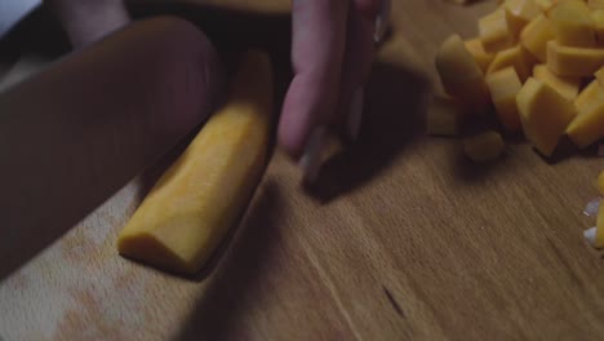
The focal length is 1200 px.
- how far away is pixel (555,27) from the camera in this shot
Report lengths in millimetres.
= 521
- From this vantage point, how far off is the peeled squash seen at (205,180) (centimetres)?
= 49.4
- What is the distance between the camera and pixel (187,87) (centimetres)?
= 50.8
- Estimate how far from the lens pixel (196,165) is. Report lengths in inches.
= 19.7
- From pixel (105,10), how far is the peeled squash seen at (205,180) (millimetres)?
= 95
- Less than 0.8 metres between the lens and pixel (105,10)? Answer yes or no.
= yes
